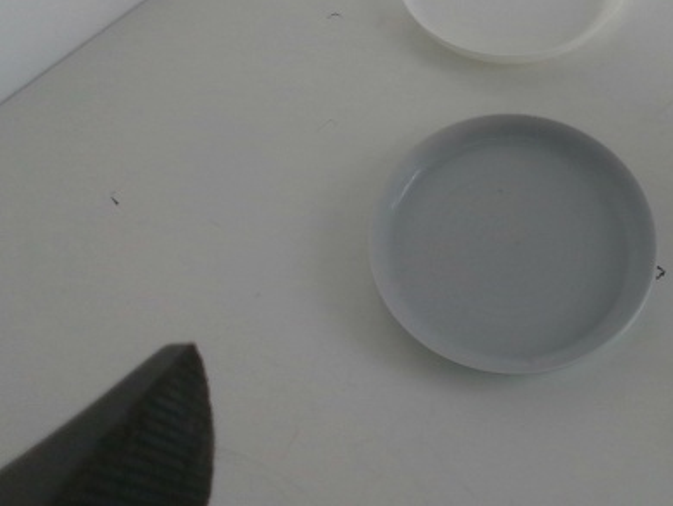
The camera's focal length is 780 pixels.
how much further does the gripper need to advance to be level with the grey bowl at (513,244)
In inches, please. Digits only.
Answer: 15
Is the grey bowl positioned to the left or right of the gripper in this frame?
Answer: right
